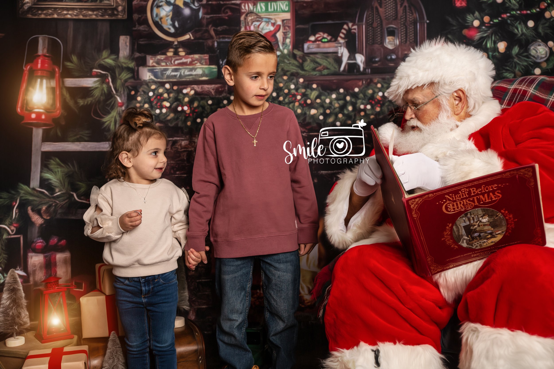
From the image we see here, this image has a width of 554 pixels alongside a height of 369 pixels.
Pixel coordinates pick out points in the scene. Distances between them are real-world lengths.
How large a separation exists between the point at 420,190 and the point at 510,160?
33cm

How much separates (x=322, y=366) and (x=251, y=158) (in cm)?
129

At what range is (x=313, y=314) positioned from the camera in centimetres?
242

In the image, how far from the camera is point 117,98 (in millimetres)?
2477

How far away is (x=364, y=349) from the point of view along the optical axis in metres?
1.36

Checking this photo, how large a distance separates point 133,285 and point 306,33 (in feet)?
5.75

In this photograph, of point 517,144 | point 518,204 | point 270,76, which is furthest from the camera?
point 270,76

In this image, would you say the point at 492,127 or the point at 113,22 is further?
the point at 113,22

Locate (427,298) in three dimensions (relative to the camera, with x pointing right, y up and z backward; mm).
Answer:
(514, -390, -1357)

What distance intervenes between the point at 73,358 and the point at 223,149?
3.97 ft

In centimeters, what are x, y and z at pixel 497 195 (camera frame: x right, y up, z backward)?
(69, -3, -125)

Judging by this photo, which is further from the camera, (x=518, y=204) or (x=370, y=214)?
(x=370, y=214)

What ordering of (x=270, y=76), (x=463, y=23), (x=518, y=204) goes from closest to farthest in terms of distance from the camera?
(x=518, y=204), (x=270, y=76), (x=463, y=23)

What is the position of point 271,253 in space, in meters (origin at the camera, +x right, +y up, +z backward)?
(-0.03, -0.32, -1.87)

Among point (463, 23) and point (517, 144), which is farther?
point (463, 23)

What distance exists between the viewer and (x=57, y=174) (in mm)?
2471

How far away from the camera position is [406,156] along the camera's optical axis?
149 cm

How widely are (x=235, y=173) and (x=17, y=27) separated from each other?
1803mm

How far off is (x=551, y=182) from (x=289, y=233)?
3.47 feet

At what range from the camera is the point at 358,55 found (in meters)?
2.44

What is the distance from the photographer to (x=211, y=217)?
2.06 metres

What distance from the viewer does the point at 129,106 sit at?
2.46 metres

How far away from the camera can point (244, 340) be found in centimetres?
193
